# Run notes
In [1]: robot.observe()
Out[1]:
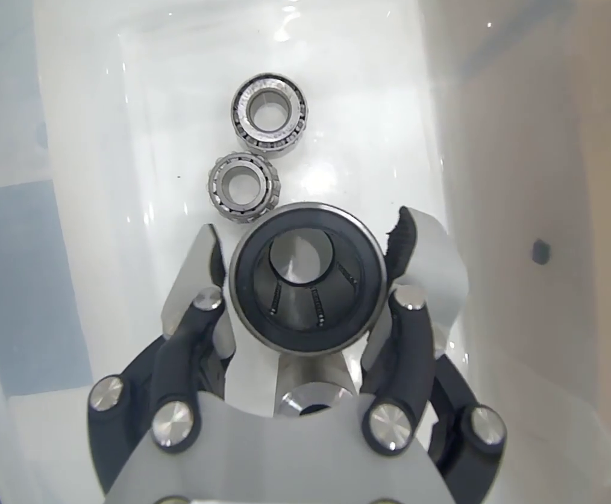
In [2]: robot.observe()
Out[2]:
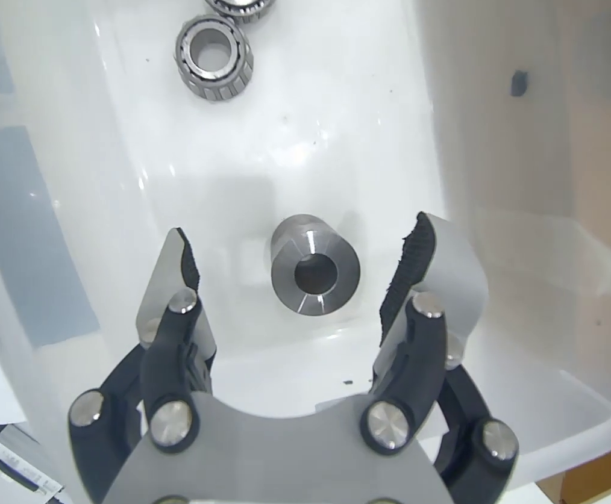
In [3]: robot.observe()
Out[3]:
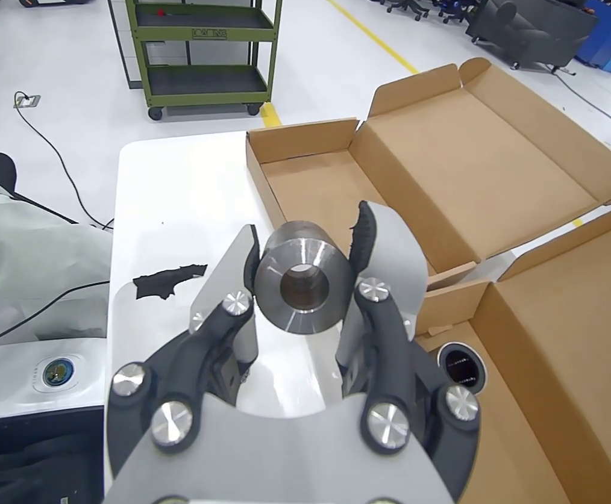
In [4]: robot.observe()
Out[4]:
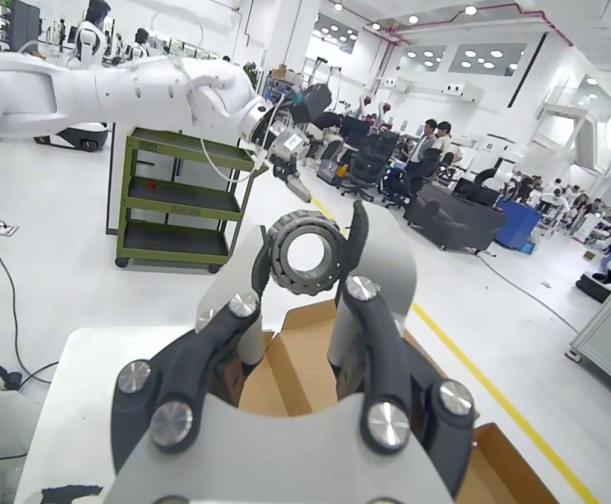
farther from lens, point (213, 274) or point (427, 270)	point (427, 270)
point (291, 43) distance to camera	455.0 centimetres
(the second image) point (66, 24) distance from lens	12.4 centimetres
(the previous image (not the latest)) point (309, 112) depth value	161.3 centimetres
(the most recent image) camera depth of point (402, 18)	575.5 centimetres
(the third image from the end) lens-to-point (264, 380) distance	19.5 centimetres
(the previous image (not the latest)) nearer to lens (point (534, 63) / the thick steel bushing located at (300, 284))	the thick steel bushing located at (300, 284)
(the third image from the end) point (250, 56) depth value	13.2 centimetres
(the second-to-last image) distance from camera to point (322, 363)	33.0 centimetres
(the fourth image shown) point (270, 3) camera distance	534.2 centimetres
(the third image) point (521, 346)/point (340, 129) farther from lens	point (340, 129)
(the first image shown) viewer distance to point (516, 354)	13.4 centimetres
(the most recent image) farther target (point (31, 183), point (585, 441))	point (31, 183)
